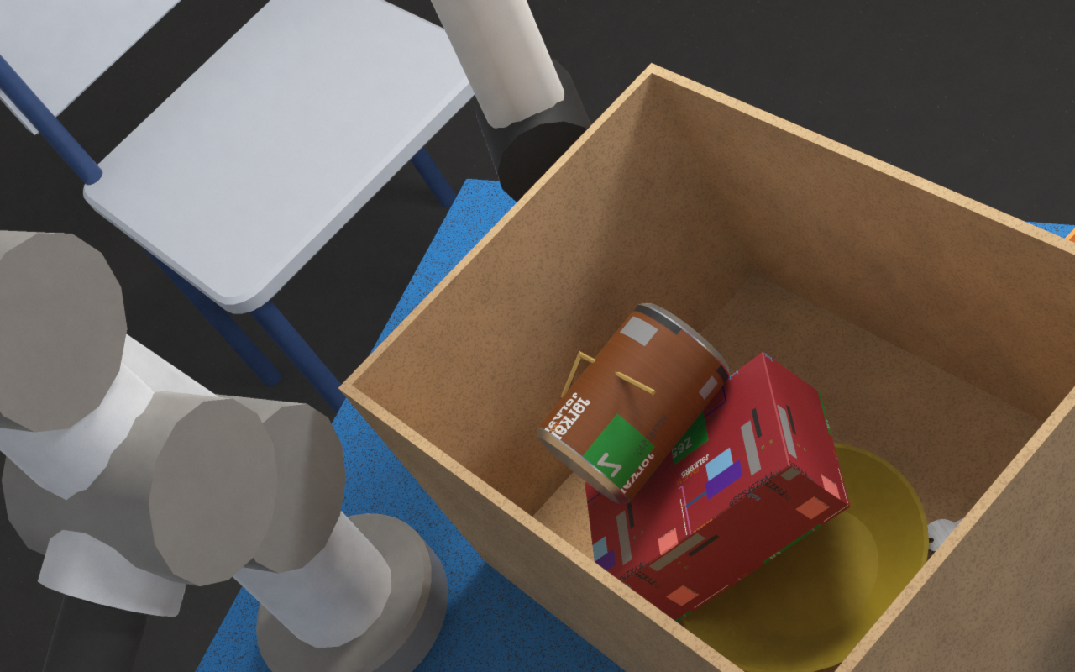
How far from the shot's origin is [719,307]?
1320 mm

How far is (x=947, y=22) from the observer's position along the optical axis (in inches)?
98.55

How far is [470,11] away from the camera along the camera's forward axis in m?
1.150

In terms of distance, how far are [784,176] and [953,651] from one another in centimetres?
35.7

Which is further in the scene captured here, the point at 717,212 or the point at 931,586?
the point at 717,212

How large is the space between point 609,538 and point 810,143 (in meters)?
0.280

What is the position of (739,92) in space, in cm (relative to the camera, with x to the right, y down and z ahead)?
(29.3, -35.3, 259.1)

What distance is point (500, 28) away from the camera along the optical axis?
116.5 cm

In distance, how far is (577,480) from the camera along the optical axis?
1281mm

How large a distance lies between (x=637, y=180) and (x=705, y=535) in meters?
0.261

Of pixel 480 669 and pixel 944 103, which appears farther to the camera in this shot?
pixel 944 103

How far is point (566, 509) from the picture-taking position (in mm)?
1269

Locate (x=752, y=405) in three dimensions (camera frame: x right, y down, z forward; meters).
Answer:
(0.132, 0.043, 1.099)

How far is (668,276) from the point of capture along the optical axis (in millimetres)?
1270

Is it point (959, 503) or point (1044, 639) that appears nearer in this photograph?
point (1044, 639)

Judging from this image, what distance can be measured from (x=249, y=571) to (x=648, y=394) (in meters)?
0.292

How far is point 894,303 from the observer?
1.180 m
